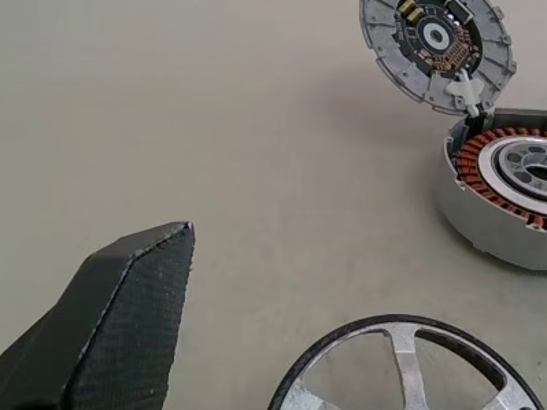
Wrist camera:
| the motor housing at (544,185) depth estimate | 22 cm |
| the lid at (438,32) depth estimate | 26 cm |
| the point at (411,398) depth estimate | 14 cm |
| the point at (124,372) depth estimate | 7 cm |
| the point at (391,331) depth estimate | 15 cm |
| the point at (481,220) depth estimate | 21 cm |
